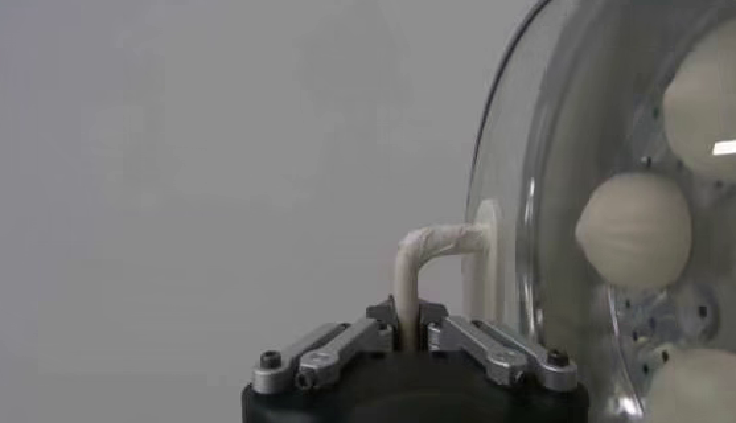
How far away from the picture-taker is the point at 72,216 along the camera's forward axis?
50.7 cm

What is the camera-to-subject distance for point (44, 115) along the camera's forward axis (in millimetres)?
498

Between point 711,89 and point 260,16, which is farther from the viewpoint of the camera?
point 260,16

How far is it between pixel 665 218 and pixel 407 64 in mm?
329

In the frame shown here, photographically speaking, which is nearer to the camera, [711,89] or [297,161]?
[711,89]

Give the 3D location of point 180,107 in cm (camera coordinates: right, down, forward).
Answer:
(-21.2, -11.7, 49.5)

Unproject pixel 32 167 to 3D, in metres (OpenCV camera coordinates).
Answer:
(-0.386, -0.051, 0.505)

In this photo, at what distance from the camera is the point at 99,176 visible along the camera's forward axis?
19.75 inches

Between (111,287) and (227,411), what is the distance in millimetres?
201

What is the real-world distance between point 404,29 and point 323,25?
0.307ft

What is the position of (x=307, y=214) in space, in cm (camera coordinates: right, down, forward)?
(-7.0, 0.4, 50.9)

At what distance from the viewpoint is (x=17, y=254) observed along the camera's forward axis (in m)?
0.515

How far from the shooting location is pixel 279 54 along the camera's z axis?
0.495m

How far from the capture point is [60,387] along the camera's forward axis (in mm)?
524

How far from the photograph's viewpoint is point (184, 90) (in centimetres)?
49.4

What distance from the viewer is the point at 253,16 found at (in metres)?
0.491

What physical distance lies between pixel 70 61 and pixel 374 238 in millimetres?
397

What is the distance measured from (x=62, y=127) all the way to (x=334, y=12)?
33.6 cm

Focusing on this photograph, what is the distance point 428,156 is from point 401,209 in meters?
0.069

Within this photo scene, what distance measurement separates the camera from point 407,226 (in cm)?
51.1

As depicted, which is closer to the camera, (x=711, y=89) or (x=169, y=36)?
(x=711, y=89)
